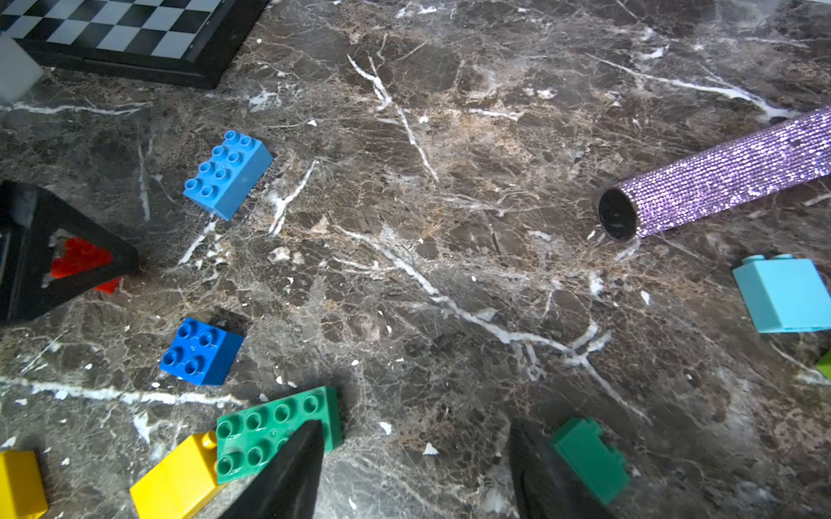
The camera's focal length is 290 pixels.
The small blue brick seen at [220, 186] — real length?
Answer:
6.4 centimeters
